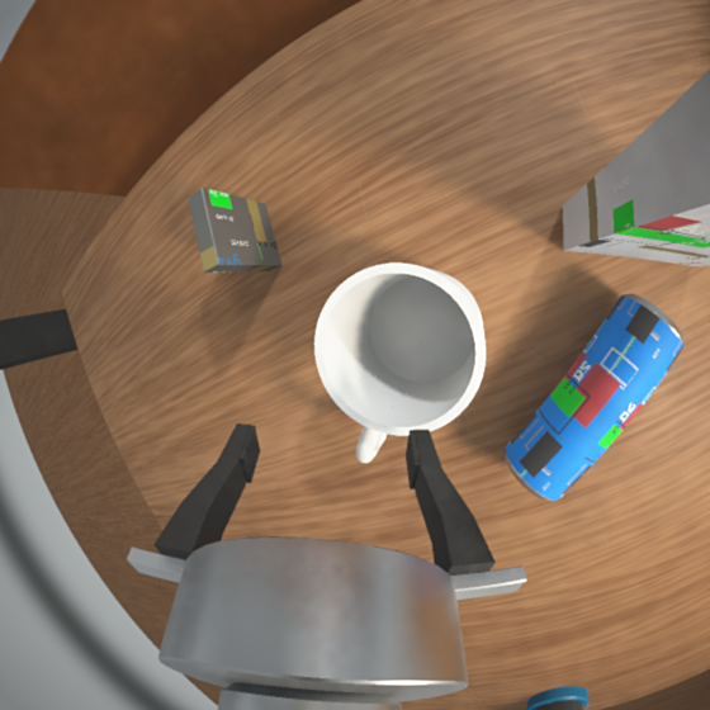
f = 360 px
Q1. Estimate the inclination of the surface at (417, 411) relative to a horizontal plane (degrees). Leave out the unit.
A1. 90

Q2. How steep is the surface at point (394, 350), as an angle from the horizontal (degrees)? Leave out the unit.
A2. 0

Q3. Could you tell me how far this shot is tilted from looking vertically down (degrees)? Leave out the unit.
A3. 23

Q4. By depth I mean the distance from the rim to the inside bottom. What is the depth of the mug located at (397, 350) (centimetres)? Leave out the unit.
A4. 7.7

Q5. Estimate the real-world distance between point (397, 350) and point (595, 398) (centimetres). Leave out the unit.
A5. 13.3

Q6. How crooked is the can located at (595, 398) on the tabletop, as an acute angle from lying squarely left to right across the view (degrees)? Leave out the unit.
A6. 58

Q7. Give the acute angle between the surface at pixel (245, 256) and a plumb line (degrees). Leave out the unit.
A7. 0

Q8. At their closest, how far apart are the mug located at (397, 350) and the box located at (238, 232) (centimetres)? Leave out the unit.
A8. 7.8

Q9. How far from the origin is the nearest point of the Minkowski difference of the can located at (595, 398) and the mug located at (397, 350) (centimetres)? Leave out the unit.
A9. 5.1

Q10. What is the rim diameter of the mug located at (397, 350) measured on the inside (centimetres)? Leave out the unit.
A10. 7.4

